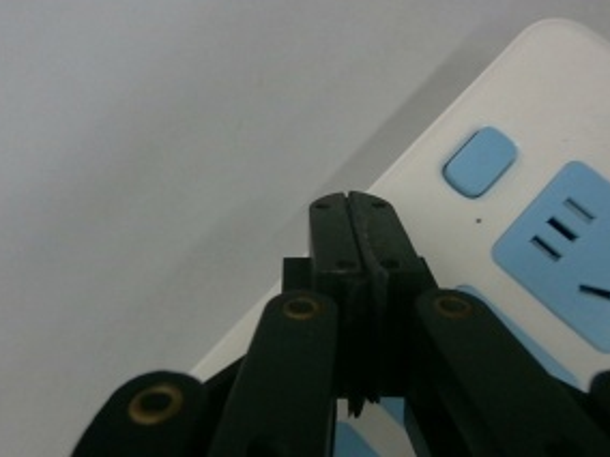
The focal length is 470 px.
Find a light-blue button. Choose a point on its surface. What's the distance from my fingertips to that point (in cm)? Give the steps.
Where the fingertips would meet: pixel (349, 230), depth ≈ 11.4 cm
Light-blue button: pixel (480, 159), depth ≈ 11.7 cm
Ahead = object depth - fingertip depth = 11.7 - 11.4 = 0.3 cm
Right of the fingertips ≈ 3.3 cm
Down from the fingertips ≈ -1.8 cm
Total distance = √(ahead² + right² + down²) = √(0.3² + 3.3² + (-1.8)²) = 3.8 cm
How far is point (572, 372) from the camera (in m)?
0.10
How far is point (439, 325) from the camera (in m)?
0.07
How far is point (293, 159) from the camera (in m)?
0.15
